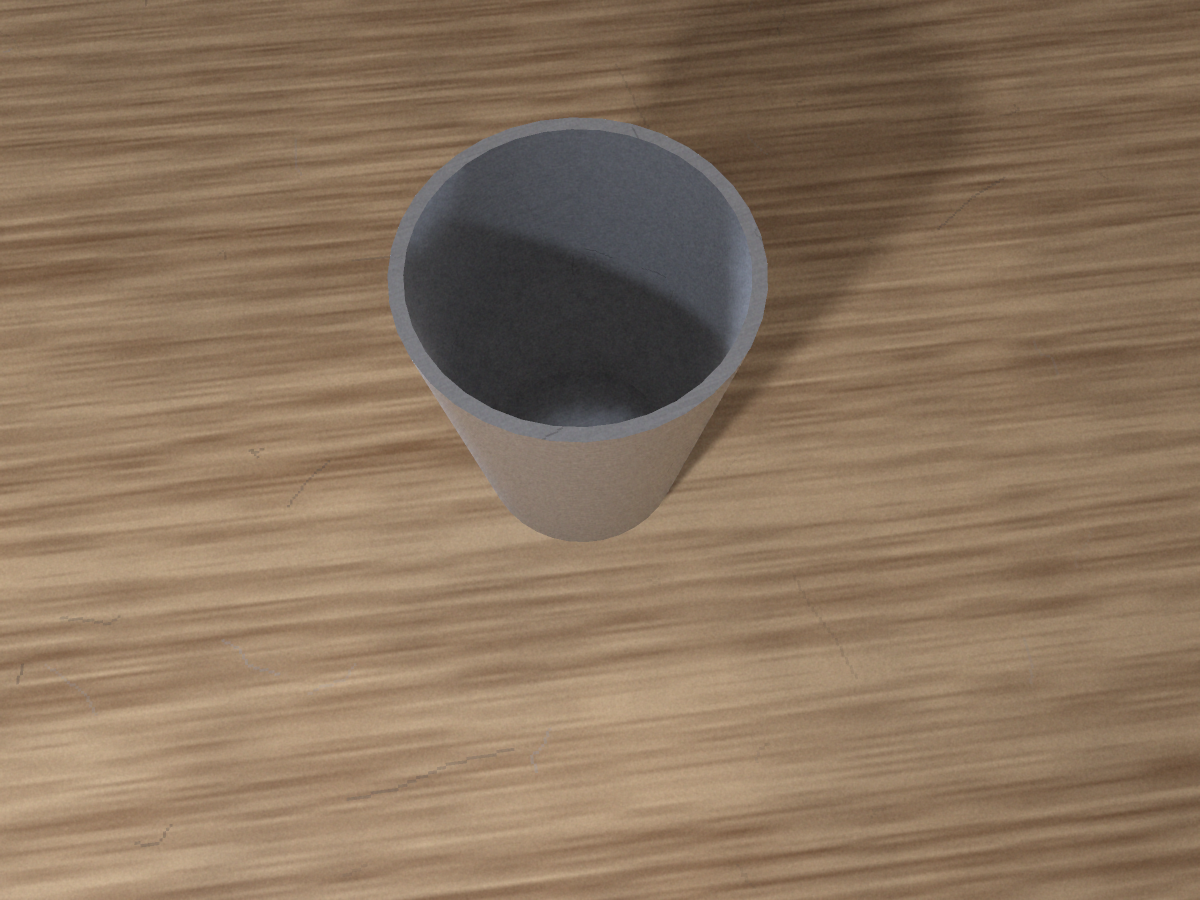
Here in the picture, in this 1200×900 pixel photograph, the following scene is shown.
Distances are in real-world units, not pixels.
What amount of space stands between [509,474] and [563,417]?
63 millimetres

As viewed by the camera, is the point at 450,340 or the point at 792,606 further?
the point at 792,606

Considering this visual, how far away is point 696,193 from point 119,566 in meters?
0.17

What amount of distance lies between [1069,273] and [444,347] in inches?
7.45

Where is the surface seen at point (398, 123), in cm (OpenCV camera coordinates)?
(-6.2, -10.1, 33.0)

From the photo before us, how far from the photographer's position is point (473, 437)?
212 millimetres

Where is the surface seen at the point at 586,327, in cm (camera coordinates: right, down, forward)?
(-0.3, -3.2, 27.5)

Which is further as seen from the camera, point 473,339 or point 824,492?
point 824,492

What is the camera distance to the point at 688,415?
0.20 m

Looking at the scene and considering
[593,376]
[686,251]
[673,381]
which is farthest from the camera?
[593,376]

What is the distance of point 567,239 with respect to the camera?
246mm

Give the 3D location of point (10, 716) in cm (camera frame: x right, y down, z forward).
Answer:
(-14.3, 6.4, 25.9)

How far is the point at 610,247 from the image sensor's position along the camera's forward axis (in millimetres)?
248

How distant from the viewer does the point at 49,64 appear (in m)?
0.34

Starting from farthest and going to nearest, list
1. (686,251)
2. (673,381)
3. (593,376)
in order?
(593,376) → (673,381) → (686,251)

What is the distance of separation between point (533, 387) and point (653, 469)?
0.08 metres

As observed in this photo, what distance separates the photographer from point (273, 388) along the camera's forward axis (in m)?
0.29

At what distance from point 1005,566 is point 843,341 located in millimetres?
75

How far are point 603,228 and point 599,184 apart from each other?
0.01m

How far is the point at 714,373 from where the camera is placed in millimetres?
196

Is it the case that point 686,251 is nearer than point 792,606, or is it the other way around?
point 686,251

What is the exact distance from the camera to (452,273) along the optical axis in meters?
0.23

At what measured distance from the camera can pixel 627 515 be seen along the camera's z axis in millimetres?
258
